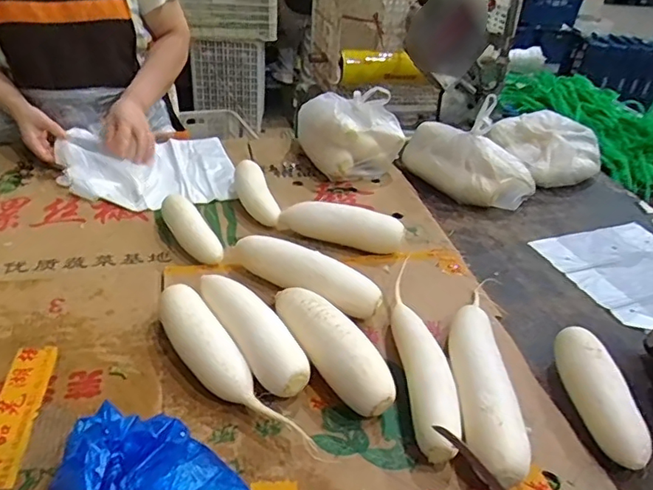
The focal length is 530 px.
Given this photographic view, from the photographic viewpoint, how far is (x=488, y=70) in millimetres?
1305

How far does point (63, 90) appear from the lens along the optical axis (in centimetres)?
109.4

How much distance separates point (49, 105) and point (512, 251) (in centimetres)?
97.6

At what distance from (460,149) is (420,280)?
1.154 feet

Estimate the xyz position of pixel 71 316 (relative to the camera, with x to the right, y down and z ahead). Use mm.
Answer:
(-354, 100, 734)

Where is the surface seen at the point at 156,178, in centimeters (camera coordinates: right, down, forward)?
(-33.8, -13.3, 105.1)

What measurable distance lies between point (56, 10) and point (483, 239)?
0.939 metres

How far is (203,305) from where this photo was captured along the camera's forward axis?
702 mm

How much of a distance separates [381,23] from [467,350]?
1.156m

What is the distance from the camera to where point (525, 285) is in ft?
3.004

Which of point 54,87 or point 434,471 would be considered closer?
point 434,471

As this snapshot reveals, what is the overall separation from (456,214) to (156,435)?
77.4cm

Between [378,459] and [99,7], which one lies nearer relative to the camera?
[378,459]

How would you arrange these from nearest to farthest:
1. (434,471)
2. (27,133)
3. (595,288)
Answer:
(434,471) → (595,288) → (27,133)

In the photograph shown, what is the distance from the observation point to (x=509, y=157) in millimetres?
1129

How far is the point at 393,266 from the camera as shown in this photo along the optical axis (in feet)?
2.904

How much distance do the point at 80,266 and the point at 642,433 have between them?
0.816m

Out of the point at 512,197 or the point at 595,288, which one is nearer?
the point at 595,288

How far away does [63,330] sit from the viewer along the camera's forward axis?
0.711 metres

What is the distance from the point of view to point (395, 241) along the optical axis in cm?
91.2

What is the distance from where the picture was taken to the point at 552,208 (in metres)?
1.144

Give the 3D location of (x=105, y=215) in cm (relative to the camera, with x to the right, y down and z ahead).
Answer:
(-40.3, -5.4, 96.2)

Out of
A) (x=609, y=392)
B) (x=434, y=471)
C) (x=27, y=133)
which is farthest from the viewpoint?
(x=27, y=133)
